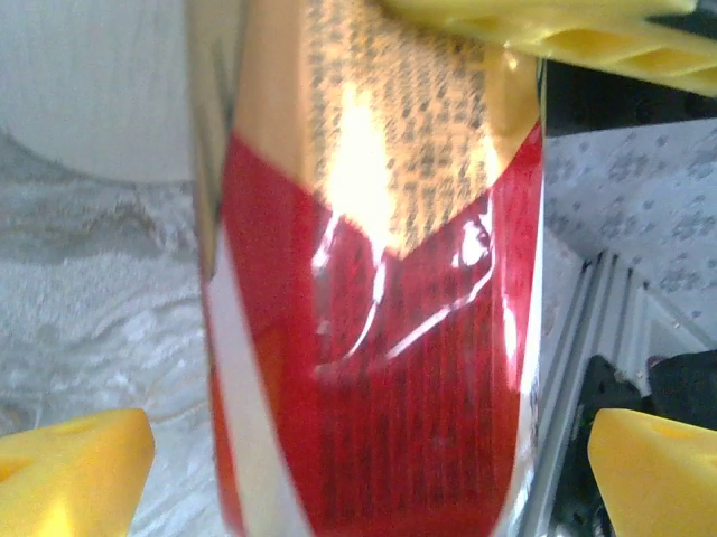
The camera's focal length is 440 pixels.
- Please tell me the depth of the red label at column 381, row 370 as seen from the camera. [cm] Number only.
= 6.8
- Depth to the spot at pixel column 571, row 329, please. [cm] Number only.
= 50.9
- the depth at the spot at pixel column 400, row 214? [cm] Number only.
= 6.8
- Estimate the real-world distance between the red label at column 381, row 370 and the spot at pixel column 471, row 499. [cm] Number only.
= 3.0
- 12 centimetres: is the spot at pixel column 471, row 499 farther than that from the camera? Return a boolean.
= false
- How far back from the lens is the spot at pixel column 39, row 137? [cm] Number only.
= 29.0
